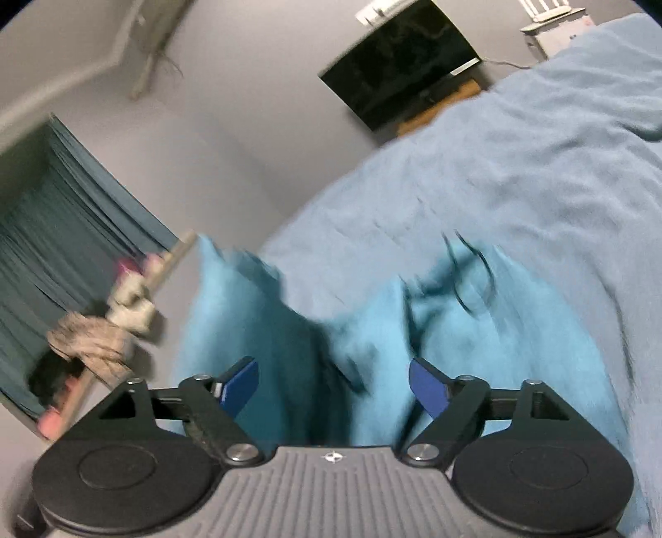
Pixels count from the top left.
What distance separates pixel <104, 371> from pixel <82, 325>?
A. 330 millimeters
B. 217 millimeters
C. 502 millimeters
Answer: A.
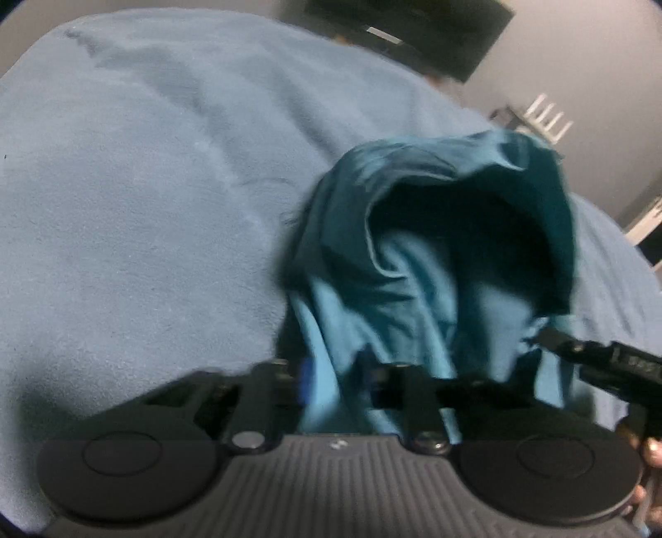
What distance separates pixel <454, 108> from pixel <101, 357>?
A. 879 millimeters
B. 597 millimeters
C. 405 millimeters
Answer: B.
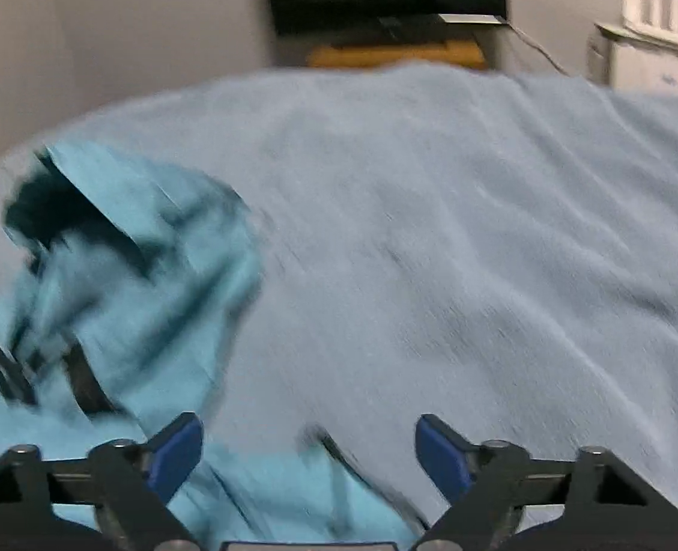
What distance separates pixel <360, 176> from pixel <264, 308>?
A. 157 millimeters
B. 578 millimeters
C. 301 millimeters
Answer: A.
